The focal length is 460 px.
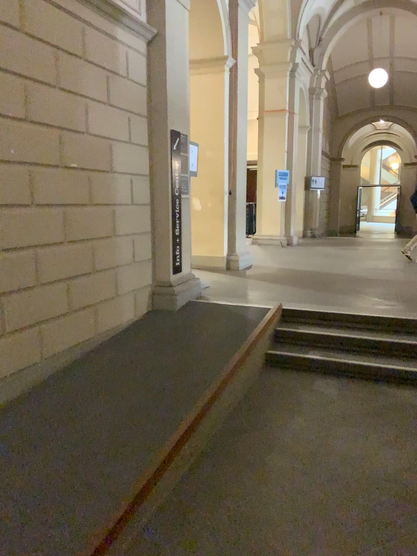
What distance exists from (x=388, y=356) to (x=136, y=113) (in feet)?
10.7

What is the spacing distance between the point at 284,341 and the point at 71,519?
2.87m

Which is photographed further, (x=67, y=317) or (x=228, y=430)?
(x=67, y=317)

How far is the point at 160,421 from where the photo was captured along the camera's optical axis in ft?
9.20

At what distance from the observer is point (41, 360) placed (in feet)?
11.0

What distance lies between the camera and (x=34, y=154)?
3162 millimetres

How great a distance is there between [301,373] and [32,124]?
2.92 meters

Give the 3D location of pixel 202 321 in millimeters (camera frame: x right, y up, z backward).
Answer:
(-72, -438, -4500)

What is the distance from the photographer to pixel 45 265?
3330mm

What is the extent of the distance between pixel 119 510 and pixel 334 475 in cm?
122

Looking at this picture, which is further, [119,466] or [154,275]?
[154,275]

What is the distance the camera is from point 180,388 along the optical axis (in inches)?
125

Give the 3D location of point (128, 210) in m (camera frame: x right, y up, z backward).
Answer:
(-0.77, 0.62, -4.38)

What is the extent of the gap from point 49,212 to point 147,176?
1.55m

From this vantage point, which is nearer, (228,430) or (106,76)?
(228,430)

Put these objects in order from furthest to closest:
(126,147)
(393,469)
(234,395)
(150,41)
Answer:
(150,41) > (126,147) > (234,395) > (393,469)

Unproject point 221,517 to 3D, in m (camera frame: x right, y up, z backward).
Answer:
(0.06, -1.16, -2.24)

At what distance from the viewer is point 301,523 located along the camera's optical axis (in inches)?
86.4

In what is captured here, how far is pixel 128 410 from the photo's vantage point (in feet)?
9.62

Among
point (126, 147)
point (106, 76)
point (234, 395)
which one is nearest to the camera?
point (234, 395)

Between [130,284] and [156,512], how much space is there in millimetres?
2510

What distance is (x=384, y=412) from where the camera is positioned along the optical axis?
3336 millimetres

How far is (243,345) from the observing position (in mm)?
3719
